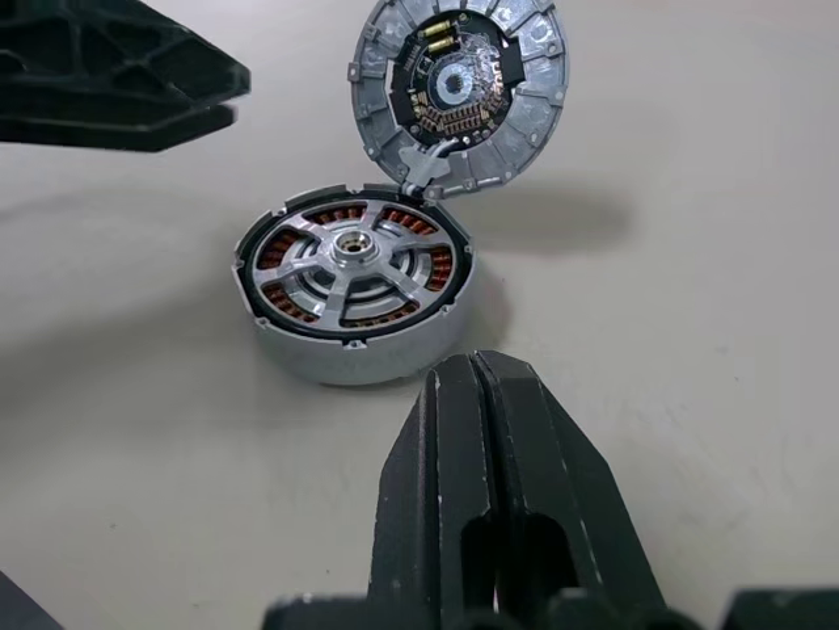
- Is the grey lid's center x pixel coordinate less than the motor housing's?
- No.
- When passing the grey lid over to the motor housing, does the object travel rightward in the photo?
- No.
